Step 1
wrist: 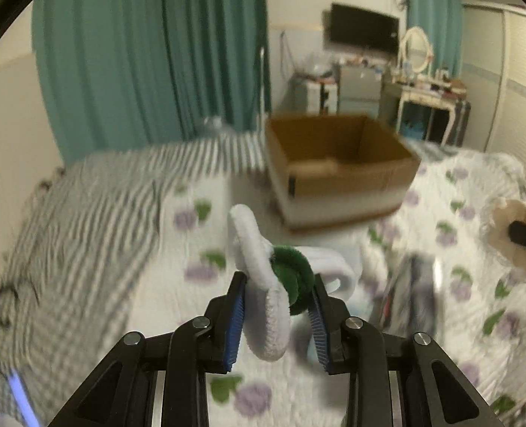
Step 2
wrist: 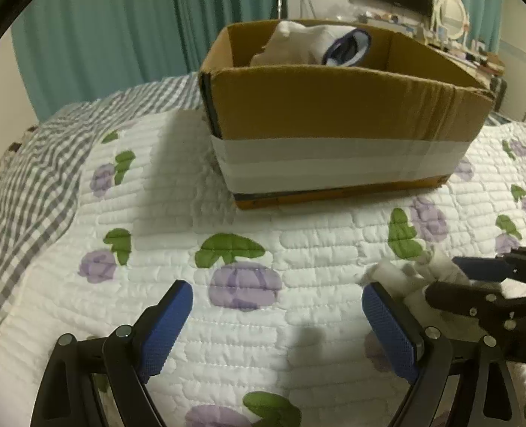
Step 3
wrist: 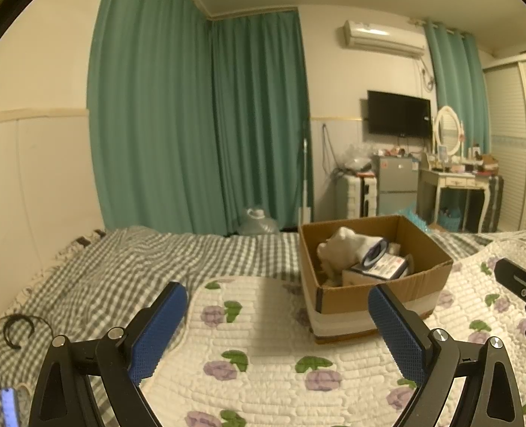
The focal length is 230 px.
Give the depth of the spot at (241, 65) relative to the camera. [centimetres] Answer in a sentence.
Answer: The depth of the spot at (241, 65) is 196.4 cm.
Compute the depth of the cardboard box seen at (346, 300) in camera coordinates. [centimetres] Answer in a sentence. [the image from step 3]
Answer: The distance from the camera to the cardboard box seen at (346, 300) is 24.7 cm.
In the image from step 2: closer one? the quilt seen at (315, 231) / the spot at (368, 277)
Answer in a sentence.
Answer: When the quilt seen at (315, 231) and the spot at (368, 277) are compared by distance to the camera, the closer is the spot at (368, 277).
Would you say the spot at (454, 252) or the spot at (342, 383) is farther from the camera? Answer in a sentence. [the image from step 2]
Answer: Between the spot at (454, 252) and the spot at (342, 383), the object deeper in the scene is the spot at (454, 252).
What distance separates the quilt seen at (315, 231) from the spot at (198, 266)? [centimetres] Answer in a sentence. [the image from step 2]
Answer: The 3D distance between the quilt seen at (315, 231) and the spot at (198, 266) comes to 9.0 cm.
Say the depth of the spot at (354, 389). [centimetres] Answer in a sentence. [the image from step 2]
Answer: Looking through the camera, the spot at (354, 389) is about 9.8 cm away.
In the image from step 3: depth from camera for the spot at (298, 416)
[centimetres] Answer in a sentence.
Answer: Along the camera's viewing axis, the spot at (298, 416) is 18.5 cm out.
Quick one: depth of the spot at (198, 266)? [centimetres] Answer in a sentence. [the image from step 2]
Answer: Seen from the camera, the spot at (198, 266) lies at a depth of 16.0 cm.
